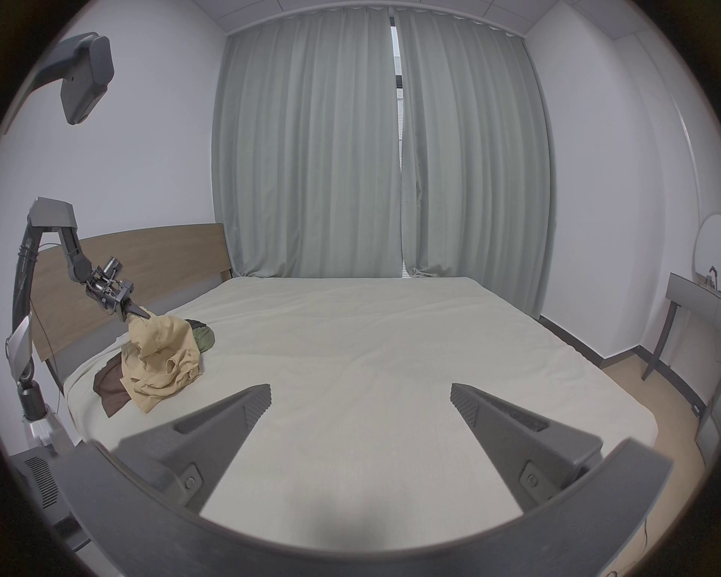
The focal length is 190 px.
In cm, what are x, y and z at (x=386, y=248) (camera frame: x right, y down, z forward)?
(19.7, -29.8, 141.8)

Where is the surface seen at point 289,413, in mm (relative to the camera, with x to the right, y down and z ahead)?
(-155, 272, 369)

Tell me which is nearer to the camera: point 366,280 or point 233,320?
point 233,320

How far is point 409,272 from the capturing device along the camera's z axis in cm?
146.6

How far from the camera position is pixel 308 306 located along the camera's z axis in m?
0.935

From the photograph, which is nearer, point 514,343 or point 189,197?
point 514,343

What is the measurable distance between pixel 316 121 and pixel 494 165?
1359 mm

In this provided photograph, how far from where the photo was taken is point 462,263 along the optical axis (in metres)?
1.439

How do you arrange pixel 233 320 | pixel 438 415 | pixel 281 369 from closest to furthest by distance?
pixel 438 415
pixel 281 369
pixel 233 320

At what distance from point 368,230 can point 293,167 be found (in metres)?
0.735

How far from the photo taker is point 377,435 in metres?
0.319

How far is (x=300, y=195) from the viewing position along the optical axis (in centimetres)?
133.3

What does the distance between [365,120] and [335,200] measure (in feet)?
2.080

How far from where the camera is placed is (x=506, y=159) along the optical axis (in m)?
1.083

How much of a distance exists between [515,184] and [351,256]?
4.641 ft

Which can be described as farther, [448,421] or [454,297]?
[454,297]

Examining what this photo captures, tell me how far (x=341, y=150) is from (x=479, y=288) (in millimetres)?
1343

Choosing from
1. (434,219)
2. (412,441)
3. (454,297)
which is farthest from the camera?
(434,219)

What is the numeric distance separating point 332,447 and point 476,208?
159.2 cm

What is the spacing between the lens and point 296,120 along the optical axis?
44.16 inches

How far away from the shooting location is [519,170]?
108.7 cm

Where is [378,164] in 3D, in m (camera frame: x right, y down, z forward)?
(0.129, -0.869, 1.220)

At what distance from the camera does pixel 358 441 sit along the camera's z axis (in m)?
0.308
